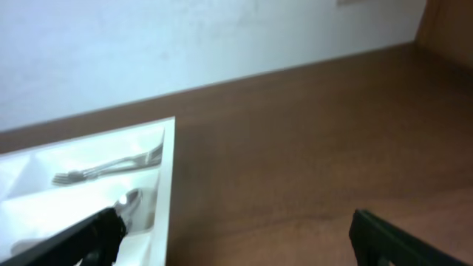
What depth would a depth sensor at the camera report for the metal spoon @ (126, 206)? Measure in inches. 13.4 inches.
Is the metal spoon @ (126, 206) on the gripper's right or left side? Left.
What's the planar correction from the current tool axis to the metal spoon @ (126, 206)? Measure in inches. Left 6.1 inches, then down 6.6 inches.
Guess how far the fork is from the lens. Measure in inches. 17.0 inches.
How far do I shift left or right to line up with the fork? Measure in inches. Left 6.3 inches.
